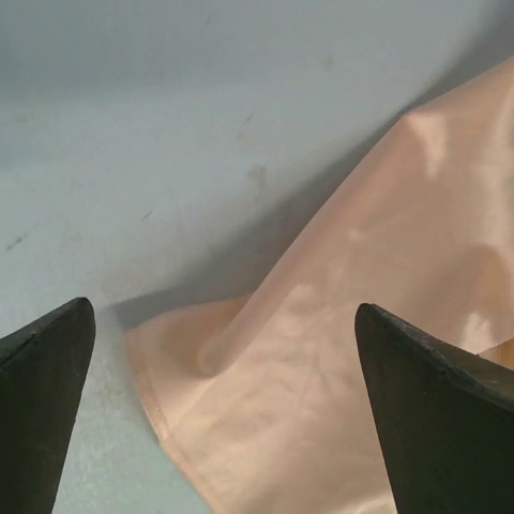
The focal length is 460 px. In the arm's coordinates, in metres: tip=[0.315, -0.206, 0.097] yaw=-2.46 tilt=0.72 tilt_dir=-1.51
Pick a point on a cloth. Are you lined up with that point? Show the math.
Cloth: pixel (507, 200)
Spot straight below the gripper: (141, 246)
Gap right in the picture: about 0.278 m
Gap up in the picture: about -0.003 m
Picture right, in the arm's axes = (cos(yaw), sin(yaw)) = (cos(-2.46), sin(-2.46)) = (-0.777, -0.630)
Picture up, in the arm's axes = (-sin(yaw), cos(yaw)) = (0.630, -0.777)
Move = gap right * picture right + gap up * picture up = 0.278 * (-0.777, -0.630) + (-0.003) * (0.630, -0.777) = (-0.218, -0.173) m
Goal = tip + move = (0.315, -0.206) + (-0.218, -0.173) = (0.097, -0.379) m
Length of the move = sqrt((-0.218)^2 + (-0.173)^2) = 0.278 m
Lined up (within 0.02 m)? 0.278 >= 0.02, so no
